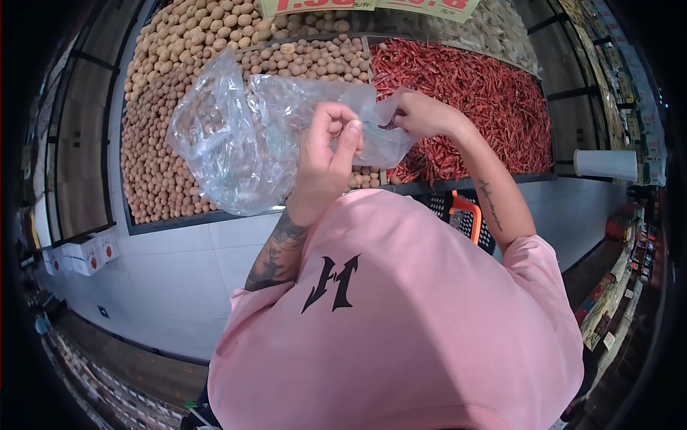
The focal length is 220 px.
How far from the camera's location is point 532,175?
58.1 cm

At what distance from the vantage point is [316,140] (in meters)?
0.21

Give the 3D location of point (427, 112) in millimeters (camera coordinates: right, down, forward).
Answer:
(109, -139, 270)

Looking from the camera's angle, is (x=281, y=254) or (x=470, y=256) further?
(x=281, y=254)

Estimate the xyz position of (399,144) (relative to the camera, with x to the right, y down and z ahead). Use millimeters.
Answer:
(82, -108, 336)

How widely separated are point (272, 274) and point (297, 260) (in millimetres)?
46

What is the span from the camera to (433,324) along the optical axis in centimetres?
16.0

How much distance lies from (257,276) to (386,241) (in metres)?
0.21

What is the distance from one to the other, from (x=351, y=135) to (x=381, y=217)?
0.516 ft

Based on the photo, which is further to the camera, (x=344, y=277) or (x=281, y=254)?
(x=281, y=254)

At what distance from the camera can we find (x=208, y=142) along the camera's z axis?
333 mm

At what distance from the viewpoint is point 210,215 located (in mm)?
465

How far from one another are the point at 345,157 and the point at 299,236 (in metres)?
0.13

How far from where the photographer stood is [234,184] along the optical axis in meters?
0.35

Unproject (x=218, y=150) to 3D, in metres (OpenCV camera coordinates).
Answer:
(-0.252, -0.117, 0.356)

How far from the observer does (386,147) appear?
0.30 meters

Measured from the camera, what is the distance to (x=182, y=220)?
46.0cm

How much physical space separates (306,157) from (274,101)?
258 millimetres

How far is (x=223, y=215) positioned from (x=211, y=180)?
13.9 centimetres

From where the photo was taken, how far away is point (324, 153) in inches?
8.70
